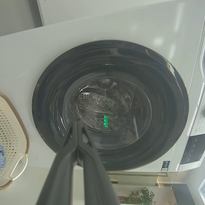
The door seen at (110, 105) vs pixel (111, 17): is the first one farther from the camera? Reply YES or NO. YES
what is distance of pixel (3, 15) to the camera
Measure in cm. approx. 55.9cm
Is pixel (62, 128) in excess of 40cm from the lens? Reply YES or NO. YES
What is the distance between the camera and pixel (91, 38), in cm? approx. 37.2cm
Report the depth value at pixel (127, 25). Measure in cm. approx. 36.4cm
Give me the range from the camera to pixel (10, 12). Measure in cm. approx. 57.0cm
